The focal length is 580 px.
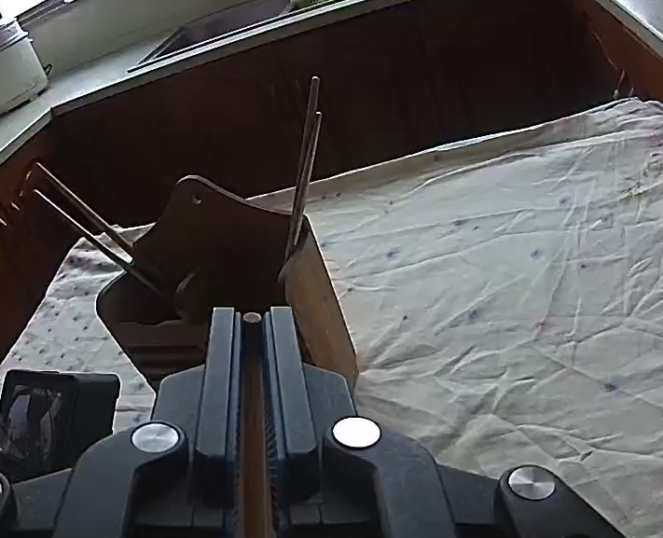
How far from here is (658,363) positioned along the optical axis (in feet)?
1.142

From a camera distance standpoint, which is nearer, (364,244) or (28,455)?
(28,455)

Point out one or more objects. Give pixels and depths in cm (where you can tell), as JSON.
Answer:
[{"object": "holder", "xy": [233, 264], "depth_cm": 39.7}, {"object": "thin wooden stick", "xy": [254, 525]}, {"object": "cloth", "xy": [606, 282], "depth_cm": 42.1}]

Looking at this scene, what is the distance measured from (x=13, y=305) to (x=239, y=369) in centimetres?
145.7

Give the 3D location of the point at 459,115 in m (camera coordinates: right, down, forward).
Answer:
(0.326, -0.372, 1.374)

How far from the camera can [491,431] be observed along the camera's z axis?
363mm

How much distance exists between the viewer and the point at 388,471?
7.7 cm

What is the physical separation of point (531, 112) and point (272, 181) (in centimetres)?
72.3

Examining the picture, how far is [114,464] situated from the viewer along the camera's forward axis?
0.239 feet

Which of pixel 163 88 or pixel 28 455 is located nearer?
pixel 28 455

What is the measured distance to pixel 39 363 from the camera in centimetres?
57.7

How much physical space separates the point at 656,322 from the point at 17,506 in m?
0.416

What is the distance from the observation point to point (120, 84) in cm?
142.5

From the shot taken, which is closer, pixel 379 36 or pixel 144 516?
pixel 144 516

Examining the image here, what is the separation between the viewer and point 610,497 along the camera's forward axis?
0.293m

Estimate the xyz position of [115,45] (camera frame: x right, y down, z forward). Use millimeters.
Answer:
(-803, -830, 1923)

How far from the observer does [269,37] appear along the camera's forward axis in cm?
129.7

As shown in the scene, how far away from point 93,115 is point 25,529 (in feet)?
5.357
